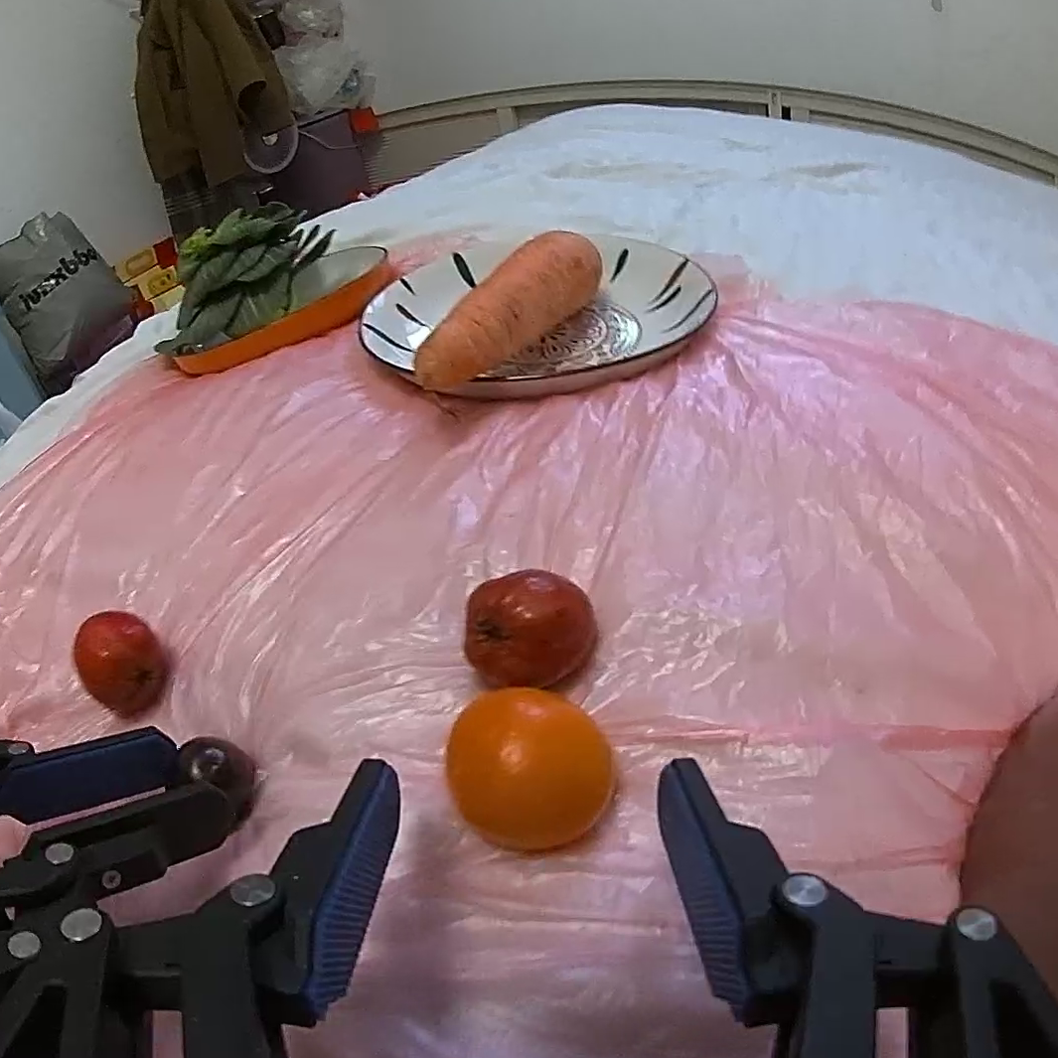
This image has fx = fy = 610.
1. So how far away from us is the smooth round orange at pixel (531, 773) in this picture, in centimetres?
Approximately 12 cm.
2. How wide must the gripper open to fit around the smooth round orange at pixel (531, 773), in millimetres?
Looks like 37 mm.
